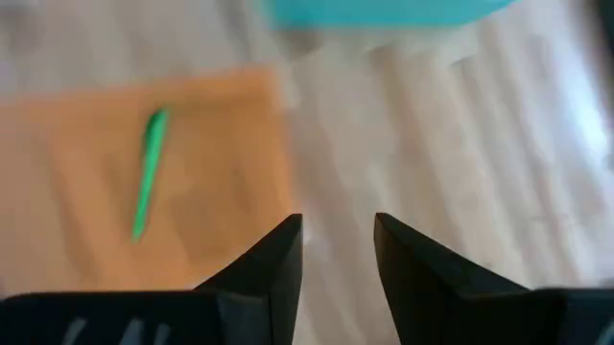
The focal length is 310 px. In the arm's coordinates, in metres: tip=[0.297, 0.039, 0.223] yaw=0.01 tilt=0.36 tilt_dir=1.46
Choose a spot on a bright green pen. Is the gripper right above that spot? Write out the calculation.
Bright green pen: at (158, 120)
Where the gripper would land: (314, 189)
Error right in the picture: about -0.164 m
Error up in the picture: about 0.074 m
Picture right, in the arm's axes = (cos(yaw), sin(yaw)) = (cos(0.01), sin(0.01)) = (1.000, 0.010)
Picture up, in the arm's axes = (-sin(yaw), cos(yaw)) = (-0.010, 1.000)
Move = error right * picture right + error up * picture up = -0.164 * (1.000, 0.010) + 0.074 * (-0.010, 1.000) = (-0.165, 0.072) m
Goal = tip + move = (0.297, 0.039) + (-0.165, 0.072) = (0.132, 0.111) m
Distance to move = sqrt((-0.165)^2 + 0.072^2) = 0.180 m
Lined up (within 0.02 m)? 0.180 >= 0.02, so no
